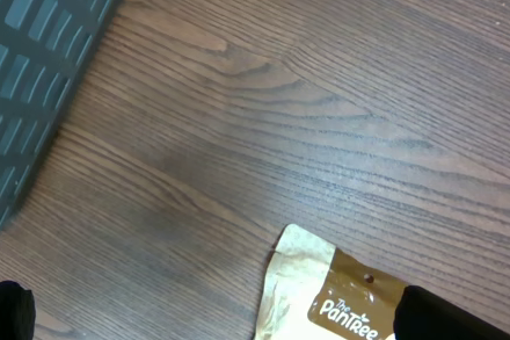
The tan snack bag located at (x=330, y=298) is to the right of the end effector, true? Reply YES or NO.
YES

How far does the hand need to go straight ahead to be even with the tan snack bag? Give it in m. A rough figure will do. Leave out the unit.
0.15

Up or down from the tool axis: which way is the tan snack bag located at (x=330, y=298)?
down

